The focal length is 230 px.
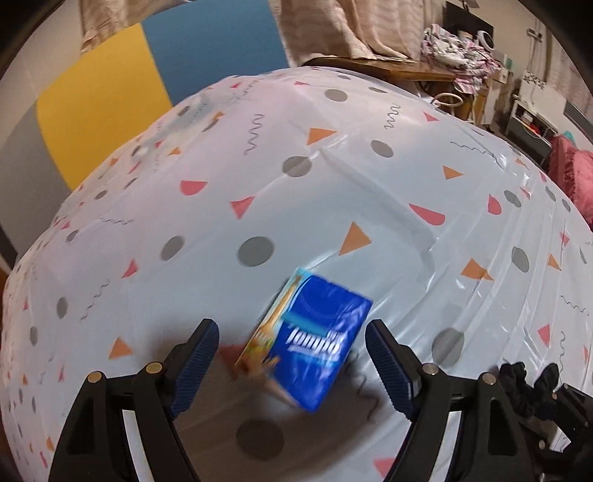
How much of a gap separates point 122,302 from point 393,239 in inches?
10.18

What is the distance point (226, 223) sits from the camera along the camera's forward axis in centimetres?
20.7

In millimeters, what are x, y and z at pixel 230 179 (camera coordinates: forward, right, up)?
(234, -67, 88)

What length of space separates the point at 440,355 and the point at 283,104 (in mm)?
324

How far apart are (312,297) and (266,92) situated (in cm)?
30.6

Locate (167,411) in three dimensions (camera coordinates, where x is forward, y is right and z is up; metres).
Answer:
(0.054, -0.041, -0.050)

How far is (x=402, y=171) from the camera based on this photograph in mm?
206

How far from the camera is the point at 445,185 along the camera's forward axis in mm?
198

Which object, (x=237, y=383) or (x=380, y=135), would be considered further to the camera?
(x=380, y=135)

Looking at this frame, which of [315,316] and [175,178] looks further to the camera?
[175,178]

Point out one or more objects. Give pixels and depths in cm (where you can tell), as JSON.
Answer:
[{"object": "blue panel", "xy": [215, 40]}, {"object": "wooden desk", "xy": [418, 70]}, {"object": "blue Tempo tissue pack", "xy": [315, 345], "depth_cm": 11.5}, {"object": "yellow panel", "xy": [99, 108]}]

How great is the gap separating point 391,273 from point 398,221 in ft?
0.164

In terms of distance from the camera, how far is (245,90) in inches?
11.36

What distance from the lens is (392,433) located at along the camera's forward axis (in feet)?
0.332

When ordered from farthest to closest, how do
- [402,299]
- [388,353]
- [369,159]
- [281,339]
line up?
[369,159]
[402,299]
[281,339]
[388,353]

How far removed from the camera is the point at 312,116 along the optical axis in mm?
241

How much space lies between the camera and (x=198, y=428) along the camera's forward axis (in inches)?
4.47

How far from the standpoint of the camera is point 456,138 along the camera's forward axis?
0.763 feet
